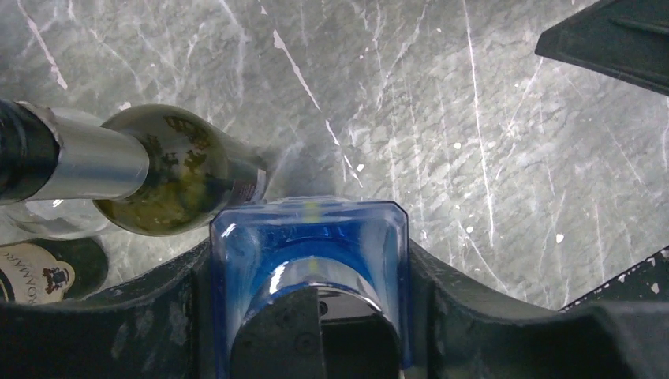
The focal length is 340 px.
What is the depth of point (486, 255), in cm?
38.4
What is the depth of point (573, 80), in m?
0.39
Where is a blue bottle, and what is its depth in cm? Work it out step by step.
Pixel: (293, 244)
Edges: (213, 290), (408, 281)
Size in pixels = sqrt((408 - 213)^2 + (290 - 281)^2) = 195 px
Actual size: about 6.2 cm
Depth = focal length * actual size / size in pixels = 340 * 6.2 / 195 = 10.8 cm
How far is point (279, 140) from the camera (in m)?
0.37
